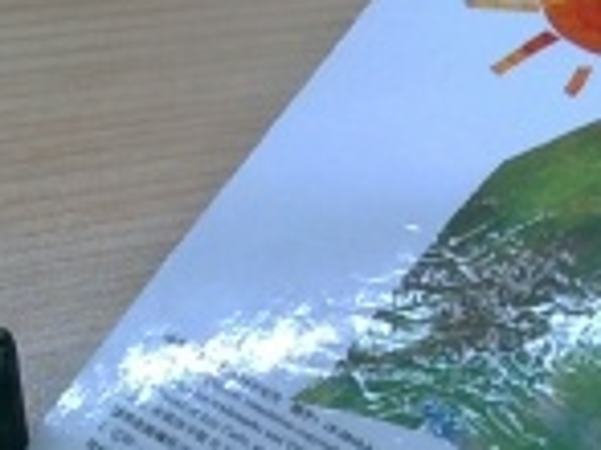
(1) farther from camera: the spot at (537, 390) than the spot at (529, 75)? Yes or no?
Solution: no
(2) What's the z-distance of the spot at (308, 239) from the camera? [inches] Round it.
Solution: 4 inches
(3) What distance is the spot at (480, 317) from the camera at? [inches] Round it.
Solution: 4 inches
